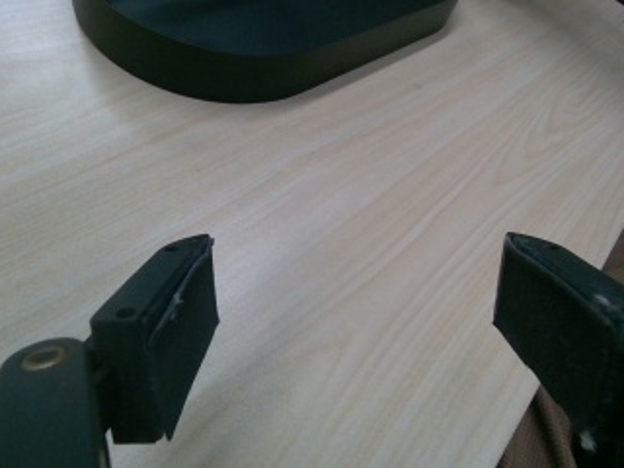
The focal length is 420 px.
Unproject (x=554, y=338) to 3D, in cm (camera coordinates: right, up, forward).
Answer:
(4.6, -2.0, 7.9)

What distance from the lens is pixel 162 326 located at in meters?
0.072

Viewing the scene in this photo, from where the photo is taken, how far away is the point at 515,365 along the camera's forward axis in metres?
0.176

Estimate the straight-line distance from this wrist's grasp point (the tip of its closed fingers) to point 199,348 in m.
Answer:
0.045

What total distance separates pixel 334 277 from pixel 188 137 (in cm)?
9.3

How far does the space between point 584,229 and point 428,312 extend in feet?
0.416

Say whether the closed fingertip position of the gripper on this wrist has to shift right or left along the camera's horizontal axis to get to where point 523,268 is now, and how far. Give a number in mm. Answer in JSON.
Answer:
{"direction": "right", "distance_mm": 33}

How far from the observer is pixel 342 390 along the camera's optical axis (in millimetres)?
150

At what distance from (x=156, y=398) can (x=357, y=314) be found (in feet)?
0.359

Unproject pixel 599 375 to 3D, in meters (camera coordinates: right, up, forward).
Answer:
(0.048, -0.023, 0.069)

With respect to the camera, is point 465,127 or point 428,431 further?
point 465,127

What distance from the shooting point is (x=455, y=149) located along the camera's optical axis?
0.805 ft

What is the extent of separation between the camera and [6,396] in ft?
0.187

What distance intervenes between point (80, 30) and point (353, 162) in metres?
0.155

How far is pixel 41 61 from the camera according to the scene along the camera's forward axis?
19.5 cm

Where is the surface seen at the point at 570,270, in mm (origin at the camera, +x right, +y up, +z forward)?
(49, -7, 80)

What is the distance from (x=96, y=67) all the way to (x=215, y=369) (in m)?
0.157

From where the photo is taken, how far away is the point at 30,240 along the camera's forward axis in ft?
0.489

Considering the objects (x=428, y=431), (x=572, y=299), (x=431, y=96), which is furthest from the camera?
(x=431, y=96)

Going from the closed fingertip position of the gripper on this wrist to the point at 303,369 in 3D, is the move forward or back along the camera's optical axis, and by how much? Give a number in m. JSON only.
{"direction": "forward", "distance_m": 0.038}

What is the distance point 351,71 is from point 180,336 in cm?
22.1

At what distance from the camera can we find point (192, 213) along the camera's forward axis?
0.174 m

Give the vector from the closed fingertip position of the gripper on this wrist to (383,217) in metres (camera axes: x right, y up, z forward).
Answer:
(0.023, 0.014, 0.088)

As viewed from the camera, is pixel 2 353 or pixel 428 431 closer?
pixel 2 353

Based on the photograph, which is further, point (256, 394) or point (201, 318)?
point (256, 394)

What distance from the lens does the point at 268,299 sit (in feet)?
0.531

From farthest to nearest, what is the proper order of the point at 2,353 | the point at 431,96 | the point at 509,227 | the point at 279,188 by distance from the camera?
the point at 431,96, the point at 509,227, the point at 279,188, the point at 2,353
